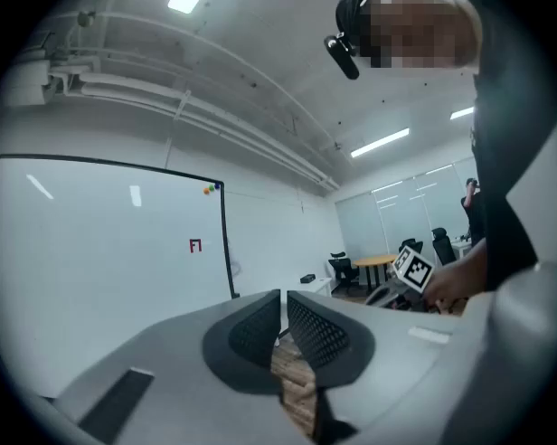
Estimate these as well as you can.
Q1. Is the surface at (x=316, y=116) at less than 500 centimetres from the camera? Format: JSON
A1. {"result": true}

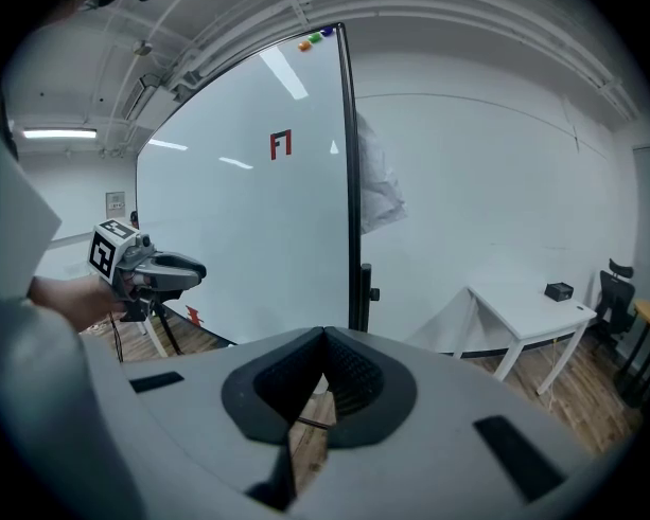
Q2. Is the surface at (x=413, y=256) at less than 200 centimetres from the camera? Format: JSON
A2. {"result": true}

